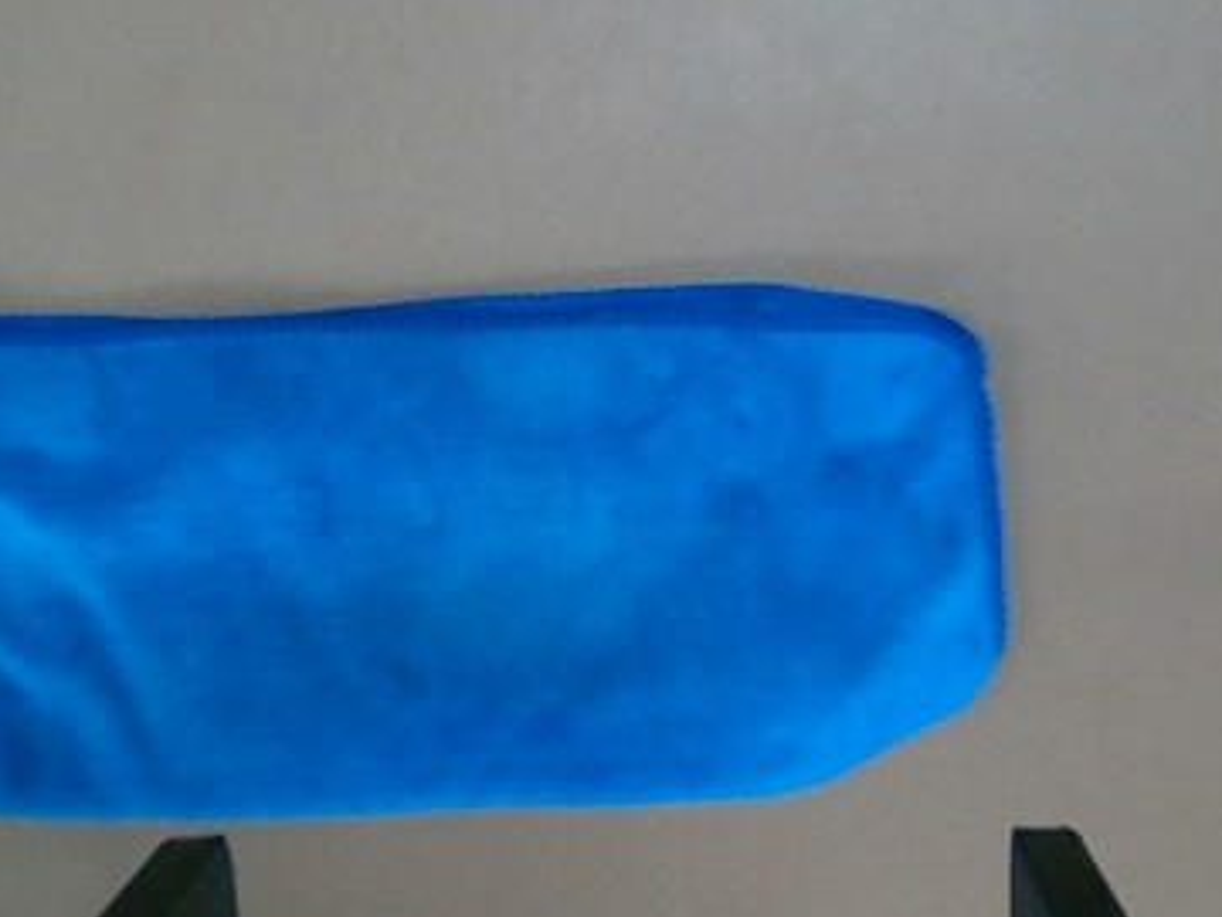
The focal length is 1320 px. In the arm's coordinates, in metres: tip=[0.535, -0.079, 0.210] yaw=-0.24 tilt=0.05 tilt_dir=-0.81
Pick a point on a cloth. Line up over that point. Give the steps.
Cloth: pixel (616, 545)
Spot straight below the gripper: (633, 486)
Error right in the image ≈ -0.005 m
Error up in the image ≈ -0.017 m
Image right, in the arm's axes = (cos(yaw), sin(yaw)) = (cos(-0.24), sin(-0.24)) = (0.971, -0.238)
Image up, in the arm's axes = (-sin(yaw), cos(yaw)) = (0.238, 0.971)
Move = error right * image right + error up * image up = -0.005 * (0.971, -0.238) + (-0.017) * (0.238, 0.971) = (-0.009, -0.015) m
Goal = tip + move = (0.535, -0.079) + (-0.009, -0.015) = (0.526, -0.094) m
Length of the move = sqrt((-0.009)^2 + (-0.015)^2) = 0.017 m
Lined up before moving (within 0.02 m)? 0.017 < 0.02, so yes
